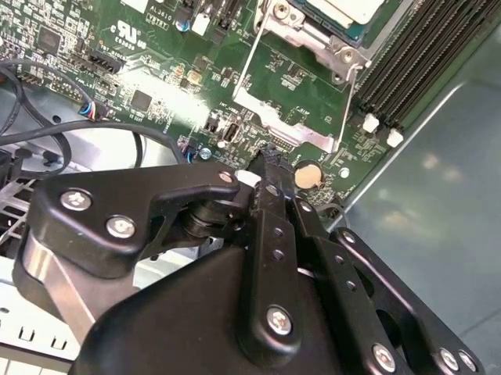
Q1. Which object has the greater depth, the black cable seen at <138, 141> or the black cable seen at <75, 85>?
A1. black cable seen at <138, 141>

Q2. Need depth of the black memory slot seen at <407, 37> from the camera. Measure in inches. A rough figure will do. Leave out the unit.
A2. 7

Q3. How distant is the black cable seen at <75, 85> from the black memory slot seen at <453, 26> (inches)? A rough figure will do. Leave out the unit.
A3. 9

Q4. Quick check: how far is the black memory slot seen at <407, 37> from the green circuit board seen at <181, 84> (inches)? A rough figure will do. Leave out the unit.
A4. 5

